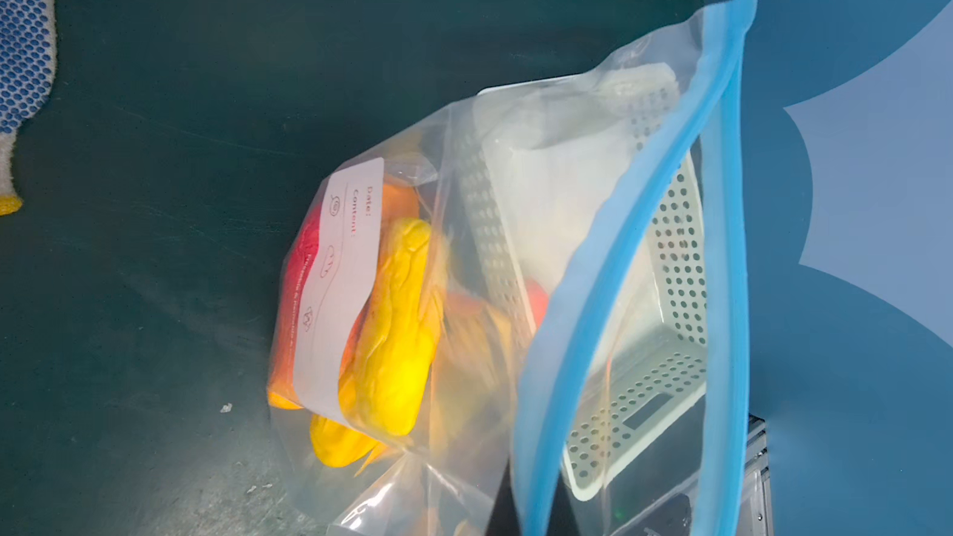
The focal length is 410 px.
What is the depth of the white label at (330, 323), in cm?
20.1
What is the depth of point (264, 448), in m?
0.294
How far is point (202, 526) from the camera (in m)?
0.274
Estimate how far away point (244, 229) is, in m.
0.288
